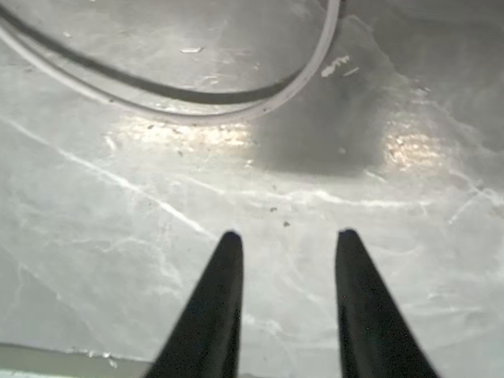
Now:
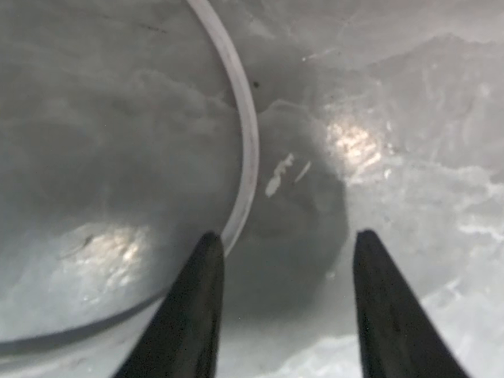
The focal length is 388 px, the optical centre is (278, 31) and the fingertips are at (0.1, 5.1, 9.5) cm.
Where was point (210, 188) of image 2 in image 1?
[287, 53]
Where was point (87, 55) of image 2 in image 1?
out of view
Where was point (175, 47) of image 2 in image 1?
out of view
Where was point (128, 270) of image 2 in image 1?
[218, 77]
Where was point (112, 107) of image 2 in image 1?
out of view
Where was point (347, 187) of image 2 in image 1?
[376, 97]
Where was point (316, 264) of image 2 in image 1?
[336, 138]
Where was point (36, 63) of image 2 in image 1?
out of view
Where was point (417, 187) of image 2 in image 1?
[425, 120]
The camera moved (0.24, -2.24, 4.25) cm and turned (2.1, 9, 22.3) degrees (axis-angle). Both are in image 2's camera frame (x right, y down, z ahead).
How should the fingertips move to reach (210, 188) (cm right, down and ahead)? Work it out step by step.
In image 1: (287, 53)
Lens distortion: small
With the camera's turn undone = (287, 53) rotated by (-2.1, -9, -22.3) degrees = (238, 74)
Shift in y = 74 - 188 = -114 px
Pixels from centre = 74 - 31 = 43 px
Depth = (focal length * move down - pixels from centre * move ahead) / shift = (388 * (-2.24) - 43 * 4.25) / (-114) = (-869.12 - 182.75) / (-114) = -1051.87 / (-114) = 9.2 cm
Right of the camera: about -1.6 cm
Down from the camera: about 3.5 cm
From the fingertips = (right, down, depth) - fingertips = (-1.6, 3.5, 9.2) - (0.1, 5.1, 9.5) = (-1.7, -1.6, -0.3) cm
Would the fingertips close on that exact spot? maybe
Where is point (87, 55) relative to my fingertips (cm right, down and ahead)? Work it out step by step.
In image 1: out of view, so can't triangulate
Estimated depth: about 9.3 cm
Right of the camera = (x - centre x) * depth / focal length = (87 - 278) * 9.3 / 388 = -4.6 cm
Down from the camera = (y - centre y) * depth / focal length = (55 - 31) * 9.3 / 388 = 0.6 cm
From the fingertips = (right, down, depth) - fingertips = (-4.6, 0.6, 9.3) - (0.1, 5.1, 9.5) = (-4.7, -4.5, -0.2) cm
Would the fingertips close on that exact spot? no
